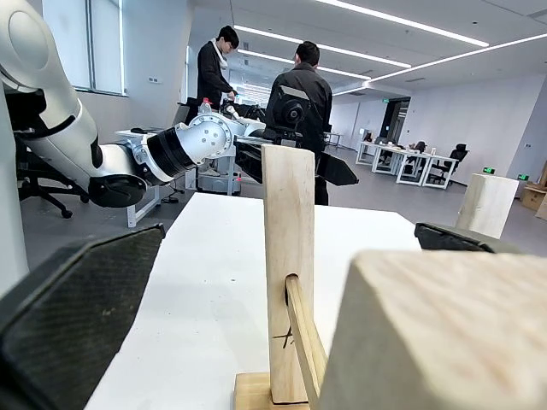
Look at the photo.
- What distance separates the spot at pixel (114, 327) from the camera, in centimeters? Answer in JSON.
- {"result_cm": 6.9}
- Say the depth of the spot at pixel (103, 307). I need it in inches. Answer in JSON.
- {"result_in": 2.6}
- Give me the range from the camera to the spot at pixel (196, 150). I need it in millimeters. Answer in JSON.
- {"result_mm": 364}
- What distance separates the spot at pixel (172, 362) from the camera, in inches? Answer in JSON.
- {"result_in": 10.7}
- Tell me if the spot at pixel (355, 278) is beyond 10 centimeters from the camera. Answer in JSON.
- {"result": false}
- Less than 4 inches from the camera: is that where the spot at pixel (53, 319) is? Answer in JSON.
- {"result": true}
